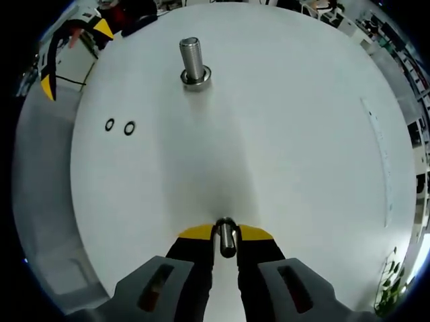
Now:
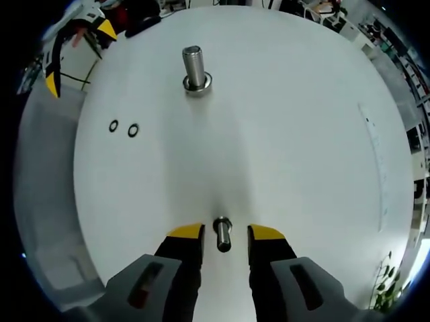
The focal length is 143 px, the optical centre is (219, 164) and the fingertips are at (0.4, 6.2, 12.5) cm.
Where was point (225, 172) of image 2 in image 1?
[225, 170]
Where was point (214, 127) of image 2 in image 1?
[214, 122]
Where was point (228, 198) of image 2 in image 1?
[229, 198]
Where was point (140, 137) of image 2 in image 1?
[137, 136]
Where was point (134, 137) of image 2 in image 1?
[130, 136]
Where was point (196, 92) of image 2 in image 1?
[195, 85]
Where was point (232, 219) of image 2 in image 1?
[236, 220]
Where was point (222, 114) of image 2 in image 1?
[222, 108]
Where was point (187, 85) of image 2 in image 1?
[185, 79]
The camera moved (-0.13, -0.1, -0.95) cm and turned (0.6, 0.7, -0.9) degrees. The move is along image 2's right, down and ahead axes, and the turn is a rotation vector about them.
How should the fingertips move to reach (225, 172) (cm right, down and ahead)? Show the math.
In image 1: (225, 170)
Lens distortion: small
Without the rotation = (225, 170) rotated by (-0.6, -0.7, 0.9) degrees = (223, 172)
Shift in x = 223 - 225 = -2 px, too small to triangulate
Estimated depth ≈ 14.9 cm
Right of the camera = (x - centre x) × depth / focal length = (225 - 219) × 14.9 / 143 = 0.6 cm
Down from the camera = (y - centre y) × depth / focal length = (172 - 164) × 14.9 / 143 = 0.8 cm
From the fingertips = (right, down, depth) - fingertips = (0.6, 0.8, 14.9) - (0.4, 6.2, 12.5) = (0.2, -5.4, 2.4) cm
Between the fingers? no
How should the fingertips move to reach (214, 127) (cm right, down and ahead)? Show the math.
In image 1: (214, 122)
Lens distortion: small
Without the rotation = (214, 122) rotated by (-0.6, -0.7, 0.9) degrees = (213, 124)
Shift in y = 124 - 127 = -3 px, too small to triangulate
Estimated depth ≈ 15.7 cm
Right of the camera = (x - centre x) × depth / focal length = (214 - 219) × 15.7 / 143 = -0.5 cm
Down from the camera = (y - centre y) × depth / focal length = (127 - 164) × 15.7 / 143 = -4.1 cm
From the fingertips = (right, down, depth) - fingertips = (-0.5, -4.1, 15.7) - (0.4, 6.2, 12.5) = (-0.9, -10.3, 3.2) cm
Between the fingers? no
